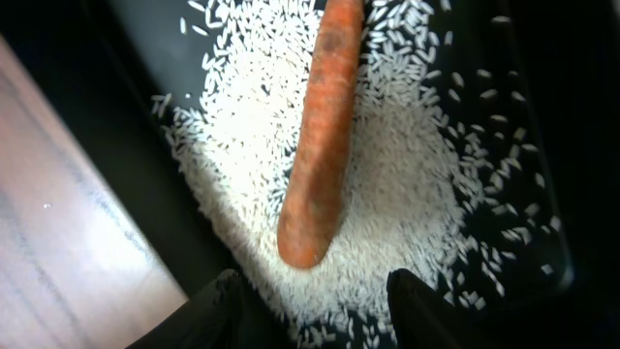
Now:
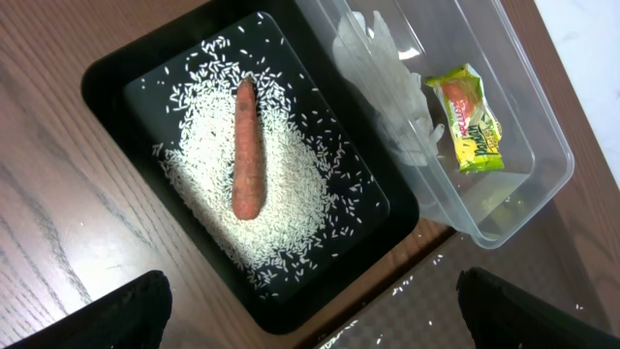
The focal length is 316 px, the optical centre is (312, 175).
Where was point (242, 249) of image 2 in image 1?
[287, 292]
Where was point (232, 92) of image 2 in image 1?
[317, 4]
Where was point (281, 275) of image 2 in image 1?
[341, 339]
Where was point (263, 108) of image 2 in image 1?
[377, 48]
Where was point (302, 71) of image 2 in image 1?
out of view
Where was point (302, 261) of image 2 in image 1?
[381, 326]
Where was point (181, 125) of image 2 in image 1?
[207, 63]
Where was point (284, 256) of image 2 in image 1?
[352, 314]
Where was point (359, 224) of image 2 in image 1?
[499, 295]
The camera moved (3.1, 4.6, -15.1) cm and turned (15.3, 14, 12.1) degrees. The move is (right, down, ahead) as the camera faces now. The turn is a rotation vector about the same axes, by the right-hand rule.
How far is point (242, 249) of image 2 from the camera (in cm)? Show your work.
Same point in image 1: (287, 292)
Lens distortion: small
Without the rotation = (287, 292) rotated by (-15.3, -14, -12.1) degrees = (237, 422)
Disparity in y = 422 − 249 = 173 px
Pixels from centre = 422 − 175 = 247 px
Depth = (focal length × move down − pixels from centre × move ahead) / disparity = (316 × 4.6 − 247 × (-15.1)) / 173 = (1453.6 − (-3729.7)) / 173 = 5183.3 / 173 = 30.0 cm
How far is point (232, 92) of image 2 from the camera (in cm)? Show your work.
Same point in image 1: (317, 4)
Lens distortion: small
Without the rotation = (317, 4) rotated by (-15.3, -14, -12.1) degrees = (216, 107)
Disparity in x = 216 − 232 = -16 px
Pixels from centre = 216 − 312 = -96 px
Depth = (focal length × move right − pixels from centre × move ahead) / disparity = (316 × 3.1 − (-96) × (-15.1)) / (-16) = (979.6 − 1449.6) / (-16) = -470 / (-16) = 29.4 cm
